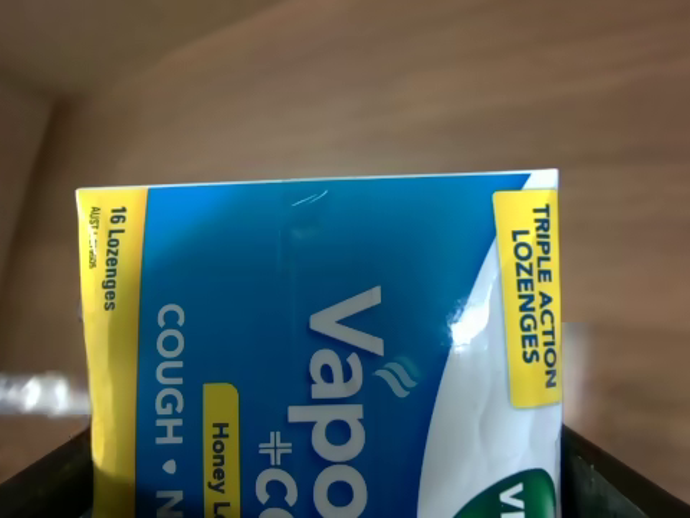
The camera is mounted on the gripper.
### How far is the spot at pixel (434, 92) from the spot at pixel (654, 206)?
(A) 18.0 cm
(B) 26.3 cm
A

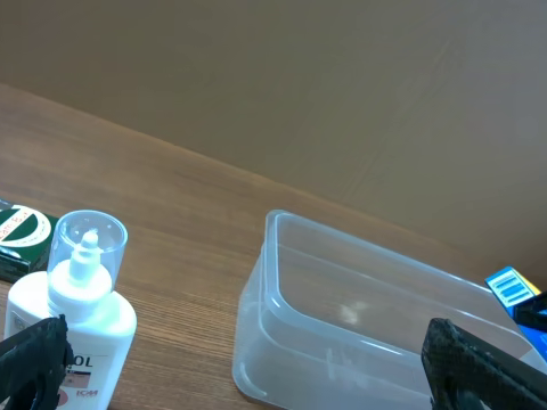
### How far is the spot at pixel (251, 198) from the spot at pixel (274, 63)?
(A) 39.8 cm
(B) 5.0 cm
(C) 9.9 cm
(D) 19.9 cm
D

